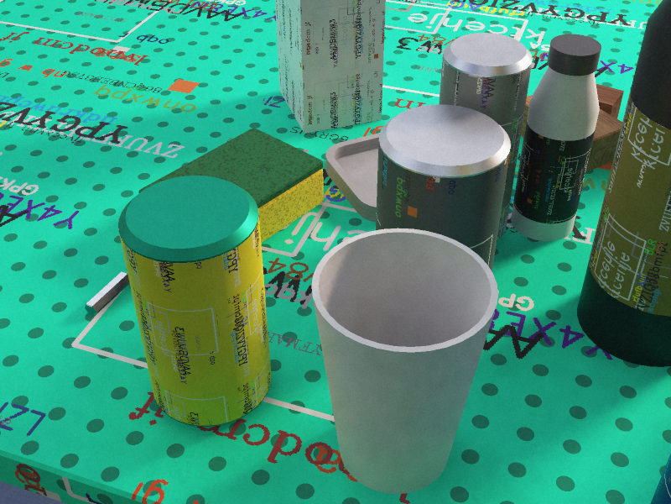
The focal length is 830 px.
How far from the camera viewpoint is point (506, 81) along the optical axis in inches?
18.96

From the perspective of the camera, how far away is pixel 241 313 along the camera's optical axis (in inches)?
15.89

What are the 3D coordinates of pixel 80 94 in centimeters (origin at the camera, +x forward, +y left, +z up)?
(73.2, 22.4, 13.8)

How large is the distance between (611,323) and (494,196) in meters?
0.100

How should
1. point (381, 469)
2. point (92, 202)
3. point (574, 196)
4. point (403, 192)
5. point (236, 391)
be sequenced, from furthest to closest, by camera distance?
point (92, 202) > point (574, 196) > point (403, 192) > point (236, 391) > point (381, 469)

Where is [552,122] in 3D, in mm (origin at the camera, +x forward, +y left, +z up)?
(513, -134, 80)

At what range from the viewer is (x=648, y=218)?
0.424 metres

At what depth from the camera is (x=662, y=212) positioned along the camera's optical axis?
1.370 ft

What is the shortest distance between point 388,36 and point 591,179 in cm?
28.6

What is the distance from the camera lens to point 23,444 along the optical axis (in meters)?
0.438

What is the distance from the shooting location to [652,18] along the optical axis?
39.4cm

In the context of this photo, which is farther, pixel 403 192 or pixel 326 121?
pixel 326 121

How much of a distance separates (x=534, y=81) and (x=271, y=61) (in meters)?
0.242

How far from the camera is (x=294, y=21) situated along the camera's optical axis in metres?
0.634

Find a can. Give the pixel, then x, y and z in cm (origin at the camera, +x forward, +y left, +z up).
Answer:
[199, 296], at (38.4, 6.3, -2.1)

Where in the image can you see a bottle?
[558,140]

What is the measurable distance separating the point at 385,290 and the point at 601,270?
13.8 centimetres

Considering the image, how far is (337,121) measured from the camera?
2.234 ft

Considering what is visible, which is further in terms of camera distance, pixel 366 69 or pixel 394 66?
pixel 394 66
